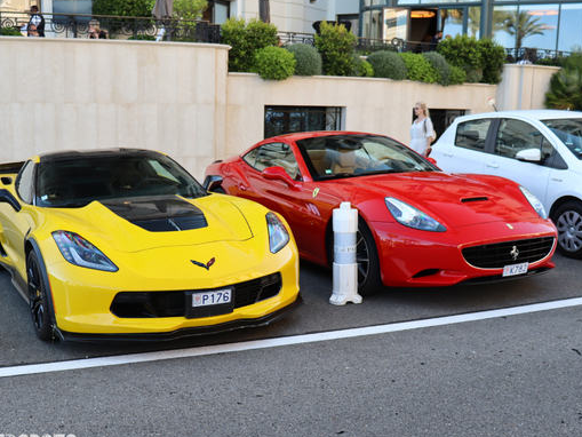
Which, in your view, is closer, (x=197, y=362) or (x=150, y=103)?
(x=197, y=362)

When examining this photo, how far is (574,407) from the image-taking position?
12.1 ft

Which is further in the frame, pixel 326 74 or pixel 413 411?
pixel 326 74

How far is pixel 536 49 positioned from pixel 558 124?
14.2 m

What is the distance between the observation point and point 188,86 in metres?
14.5

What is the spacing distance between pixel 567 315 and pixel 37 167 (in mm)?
4619

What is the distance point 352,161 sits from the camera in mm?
6853

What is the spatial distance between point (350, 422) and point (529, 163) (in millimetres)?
5439

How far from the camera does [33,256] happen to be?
4738 millimetres

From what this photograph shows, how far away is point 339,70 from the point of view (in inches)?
669

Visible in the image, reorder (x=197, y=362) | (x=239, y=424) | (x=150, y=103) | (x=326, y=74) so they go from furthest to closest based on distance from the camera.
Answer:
(x=326, y=74)
(x=150, y=103)
(x=197, y=362)
(x=239, y=424)

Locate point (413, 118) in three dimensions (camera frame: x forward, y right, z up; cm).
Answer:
(1887, 346, 283)

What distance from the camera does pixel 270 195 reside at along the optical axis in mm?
7039

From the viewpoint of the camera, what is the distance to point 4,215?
19.2 ft

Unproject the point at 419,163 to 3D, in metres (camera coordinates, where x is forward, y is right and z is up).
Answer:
(7.14, 1.37, 0.59)

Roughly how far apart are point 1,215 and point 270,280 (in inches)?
109

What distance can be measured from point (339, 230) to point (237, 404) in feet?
7.03

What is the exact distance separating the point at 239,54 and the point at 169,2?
1.96 metres

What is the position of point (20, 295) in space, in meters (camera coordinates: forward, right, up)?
(5.97, -2.44, -0.70)

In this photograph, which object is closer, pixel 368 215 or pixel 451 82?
pixel 368 215

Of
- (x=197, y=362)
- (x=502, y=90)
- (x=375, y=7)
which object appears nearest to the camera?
(x=197, y=362)

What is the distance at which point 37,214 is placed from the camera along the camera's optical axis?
512cm

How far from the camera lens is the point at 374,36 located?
25537 mm
